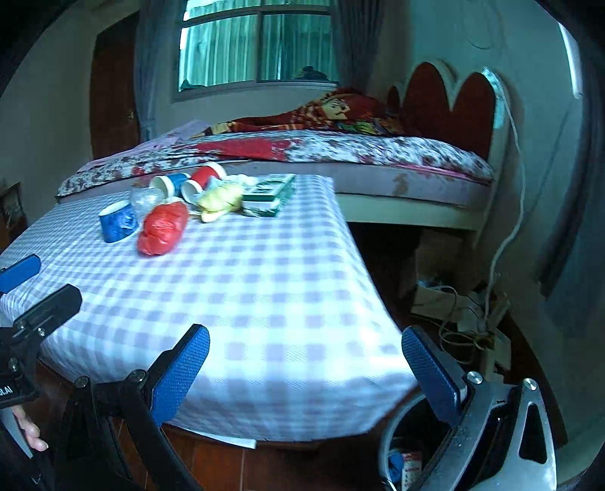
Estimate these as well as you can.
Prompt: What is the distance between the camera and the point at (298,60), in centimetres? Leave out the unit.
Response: 162.7

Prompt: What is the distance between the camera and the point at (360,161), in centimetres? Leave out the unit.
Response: 61.7

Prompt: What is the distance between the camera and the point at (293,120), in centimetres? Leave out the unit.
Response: 135.9

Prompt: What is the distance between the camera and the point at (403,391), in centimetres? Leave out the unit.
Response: 16.3

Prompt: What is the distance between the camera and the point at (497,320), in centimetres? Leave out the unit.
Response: 58.0

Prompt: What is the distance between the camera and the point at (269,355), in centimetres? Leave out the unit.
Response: 15.4

